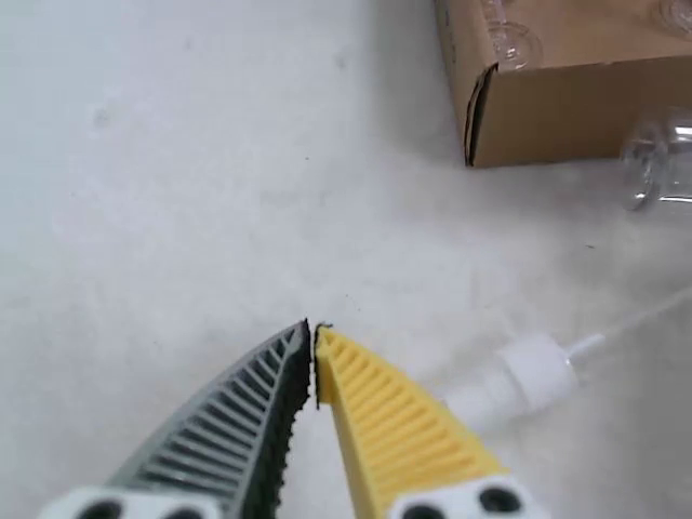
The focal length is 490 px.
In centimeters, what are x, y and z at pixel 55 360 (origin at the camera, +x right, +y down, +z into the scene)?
(-11.6, 4.0, 19.5)

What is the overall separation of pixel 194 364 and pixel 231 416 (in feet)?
0.311

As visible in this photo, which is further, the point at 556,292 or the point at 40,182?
the point at 40,182

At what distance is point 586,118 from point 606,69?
23 mm

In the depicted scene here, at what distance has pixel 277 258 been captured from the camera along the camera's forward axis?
0.205 metres

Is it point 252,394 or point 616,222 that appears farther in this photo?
point 616,222

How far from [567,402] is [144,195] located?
200 mm

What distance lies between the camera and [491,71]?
17.4 centimetres

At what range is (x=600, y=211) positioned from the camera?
0.196 metres

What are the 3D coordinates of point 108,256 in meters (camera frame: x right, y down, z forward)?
(-0.105, -0.002, 0.215)

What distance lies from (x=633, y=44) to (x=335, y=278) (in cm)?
20.0

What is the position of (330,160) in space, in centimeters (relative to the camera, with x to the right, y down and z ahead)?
(-0.8, -4.8, 23.2)

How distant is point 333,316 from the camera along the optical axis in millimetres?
187

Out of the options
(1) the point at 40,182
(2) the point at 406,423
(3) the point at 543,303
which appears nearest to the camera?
(2) the point at 406,423

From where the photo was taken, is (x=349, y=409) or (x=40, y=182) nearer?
(x=349, y=409)

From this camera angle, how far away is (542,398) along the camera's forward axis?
6.34 inches

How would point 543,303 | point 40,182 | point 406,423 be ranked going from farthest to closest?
point 40,182, point 543,303, point 406,423

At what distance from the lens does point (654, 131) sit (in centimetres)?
19.9

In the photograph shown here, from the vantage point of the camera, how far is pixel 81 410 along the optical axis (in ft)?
0.588

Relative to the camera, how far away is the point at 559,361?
166 millimetres

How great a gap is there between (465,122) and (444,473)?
0.157 meters

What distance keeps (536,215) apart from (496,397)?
7.9 centimetres

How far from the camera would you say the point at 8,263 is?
0.224 meters
